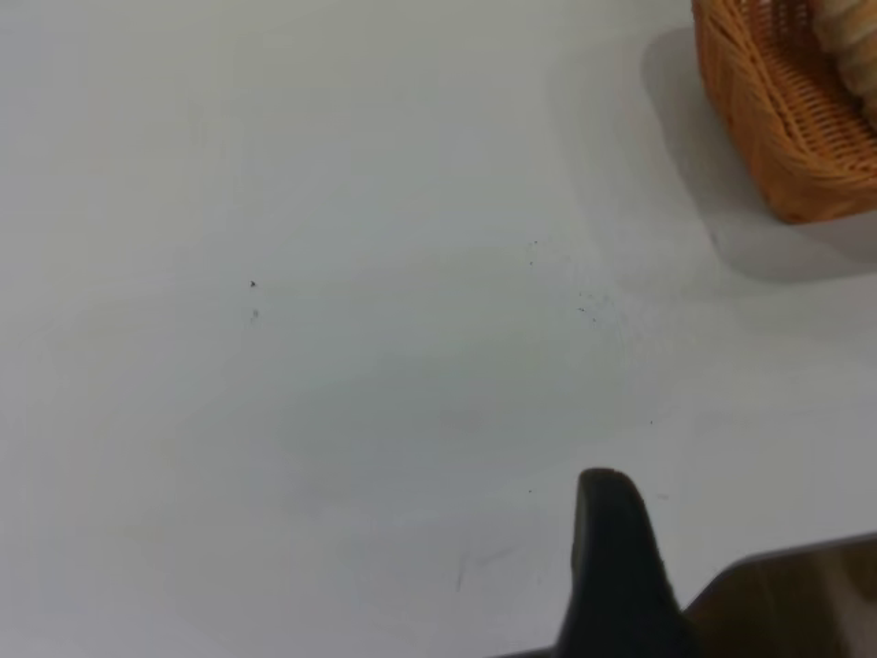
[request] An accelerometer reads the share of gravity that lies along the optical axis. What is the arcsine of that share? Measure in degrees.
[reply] 63
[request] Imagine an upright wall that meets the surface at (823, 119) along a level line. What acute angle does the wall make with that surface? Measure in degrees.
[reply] 85
